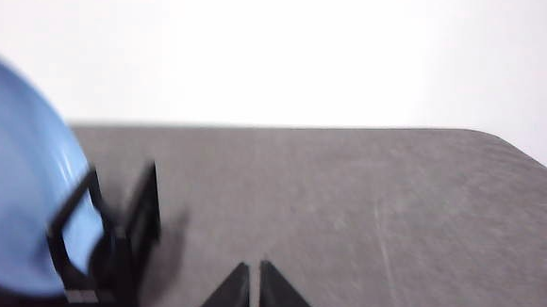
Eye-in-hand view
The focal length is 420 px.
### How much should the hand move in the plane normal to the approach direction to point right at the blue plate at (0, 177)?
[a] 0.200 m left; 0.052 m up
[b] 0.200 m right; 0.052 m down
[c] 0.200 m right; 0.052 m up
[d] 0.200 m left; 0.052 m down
d

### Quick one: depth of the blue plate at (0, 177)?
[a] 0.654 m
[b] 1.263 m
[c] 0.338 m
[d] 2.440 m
c

